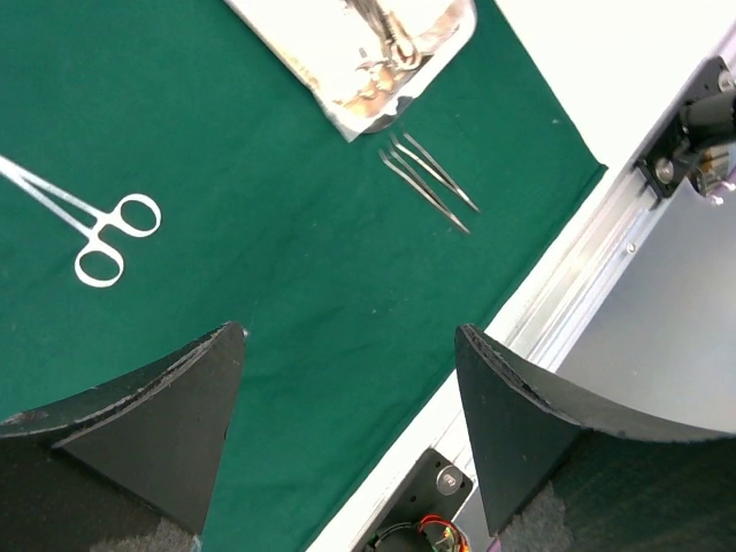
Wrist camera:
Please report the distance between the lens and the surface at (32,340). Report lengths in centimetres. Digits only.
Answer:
30.7
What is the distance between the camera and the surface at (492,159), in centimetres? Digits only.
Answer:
44.7
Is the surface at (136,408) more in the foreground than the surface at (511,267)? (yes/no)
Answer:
Yes.
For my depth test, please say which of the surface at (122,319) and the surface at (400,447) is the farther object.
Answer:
surface at (400,447)
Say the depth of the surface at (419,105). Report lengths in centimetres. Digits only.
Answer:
41.2
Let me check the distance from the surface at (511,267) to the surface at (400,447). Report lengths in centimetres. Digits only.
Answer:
21.0
